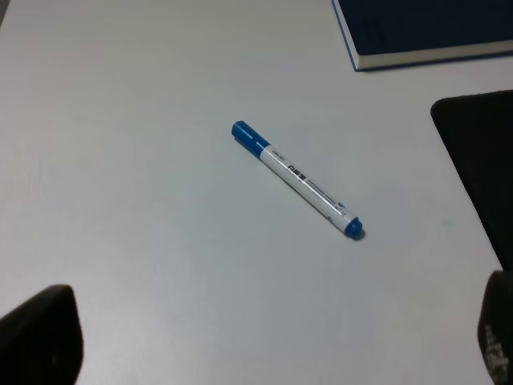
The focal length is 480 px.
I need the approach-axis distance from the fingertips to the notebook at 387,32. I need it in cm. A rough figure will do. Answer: 40 centimetres
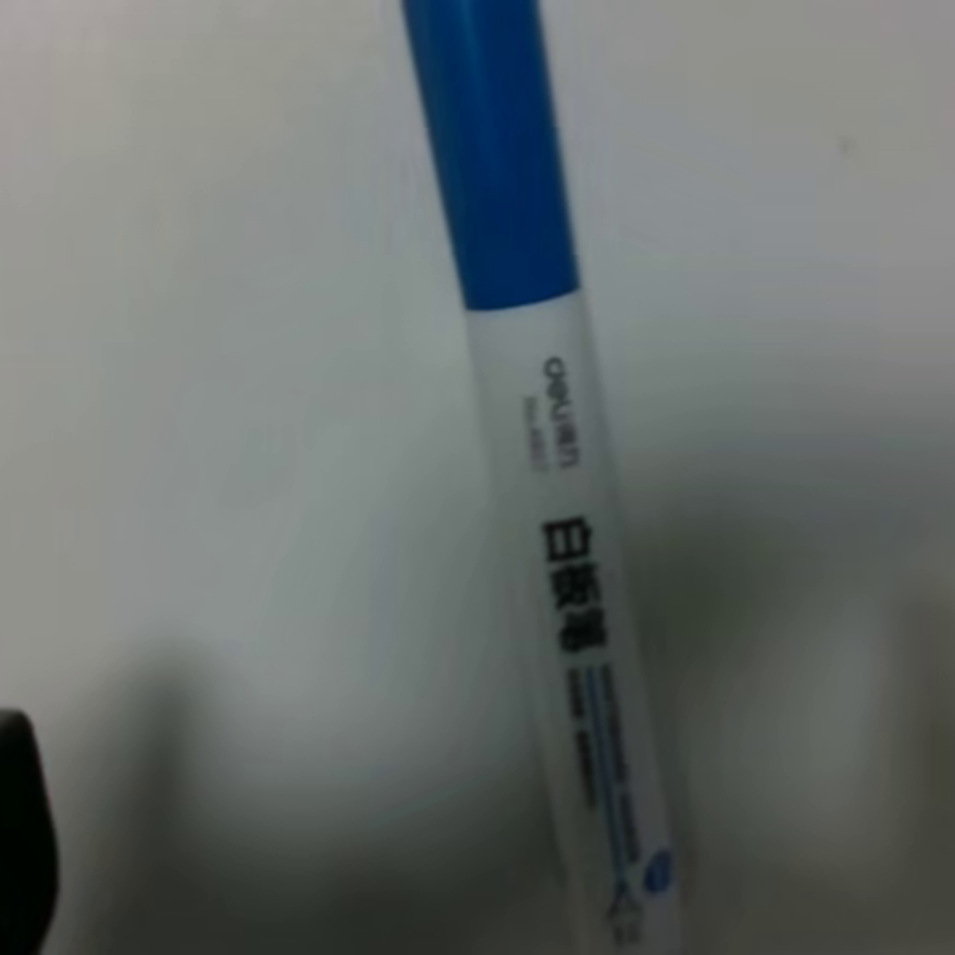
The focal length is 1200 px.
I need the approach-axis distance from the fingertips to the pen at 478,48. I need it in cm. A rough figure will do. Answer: 4 centimetres
